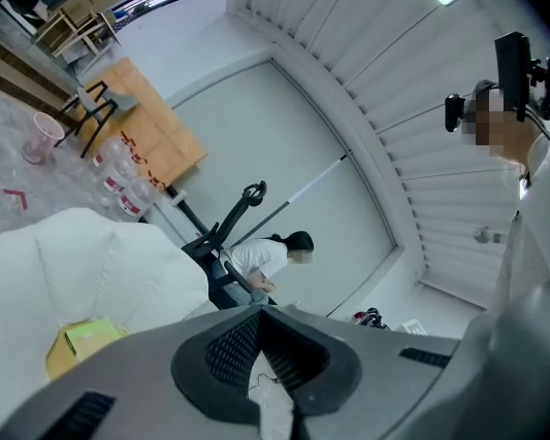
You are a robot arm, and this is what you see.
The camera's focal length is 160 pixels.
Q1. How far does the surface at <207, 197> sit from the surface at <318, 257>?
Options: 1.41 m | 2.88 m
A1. 1.41 m

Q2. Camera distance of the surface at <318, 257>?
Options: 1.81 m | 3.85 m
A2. 1.81 m

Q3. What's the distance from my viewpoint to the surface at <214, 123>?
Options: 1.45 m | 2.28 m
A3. 1.45 m

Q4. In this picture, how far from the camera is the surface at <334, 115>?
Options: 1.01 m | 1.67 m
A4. 1.67 m

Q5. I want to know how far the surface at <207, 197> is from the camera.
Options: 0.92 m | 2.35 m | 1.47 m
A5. 1.47 m

